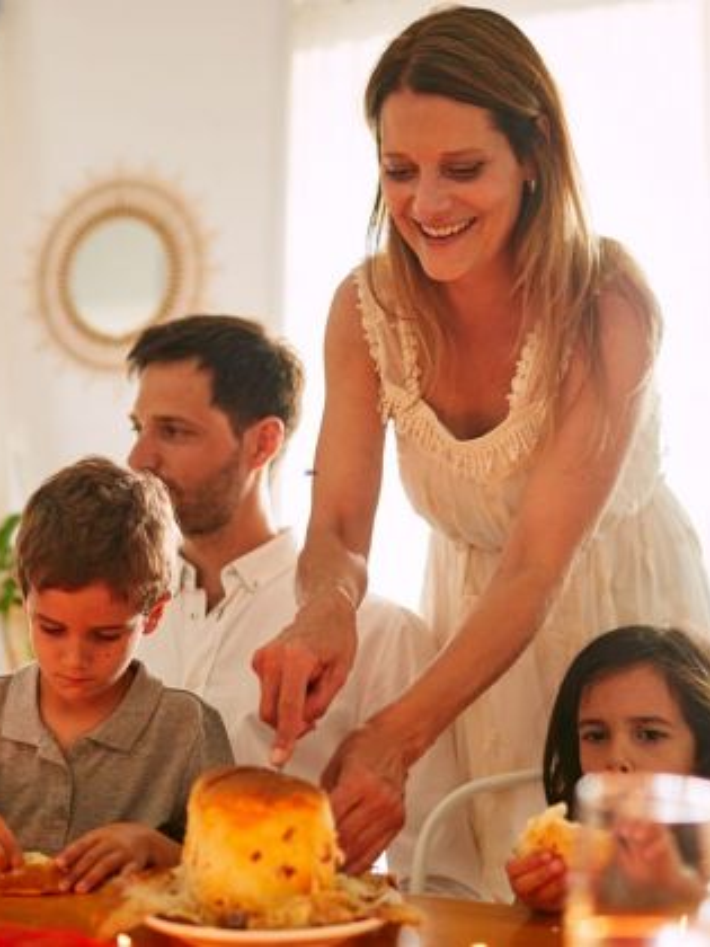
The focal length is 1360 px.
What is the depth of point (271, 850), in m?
1.003
